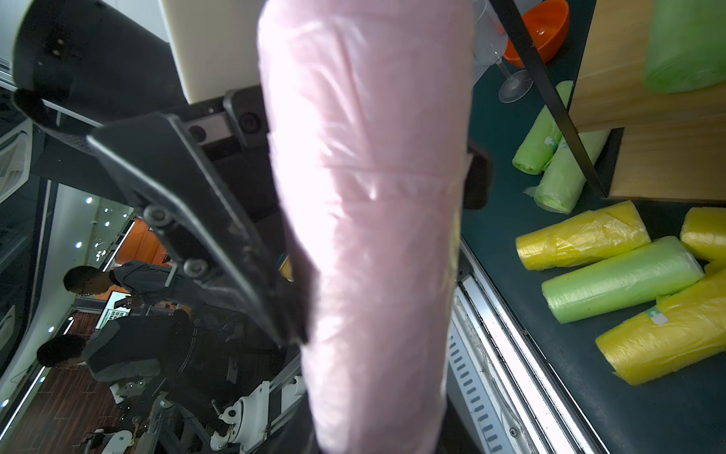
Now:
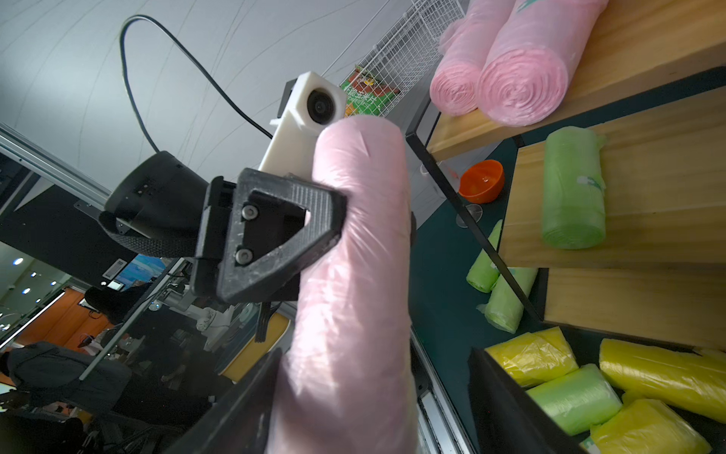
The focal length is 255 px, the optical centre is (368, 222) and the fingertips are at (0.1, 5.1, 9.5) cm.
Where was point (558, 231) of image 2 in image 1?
[676, 64]
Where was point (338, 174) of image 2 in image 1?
out of view
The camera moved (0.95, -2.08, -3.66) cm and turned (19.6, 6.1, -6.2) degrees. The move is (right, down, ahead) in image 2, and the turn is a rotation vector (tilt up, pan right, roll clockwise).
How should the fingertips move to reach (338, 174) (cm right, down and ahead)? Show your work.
Match in image 1: out of view, so can't triangulate
Depth by eye ≈ 10.7 cm
Right of the camera = (x − centre x) × depth ÷ focal length = (338 − 368) × 10.7 ÷ 255 = -1.3 cm
Down from the camera = (y − centre y) × depth ÷ focal length = (174 − 222) × 10.7 ÷ 255 = -2.0 cm
From the fingertips = (right, down, depth) − fingertips = (-1.3, -2.0, 10.7) − (0.1, 5.1, 9.5) = (-1.4, -7.1, 1.2) cm
If I closed now, would that point be between the fingertips? no
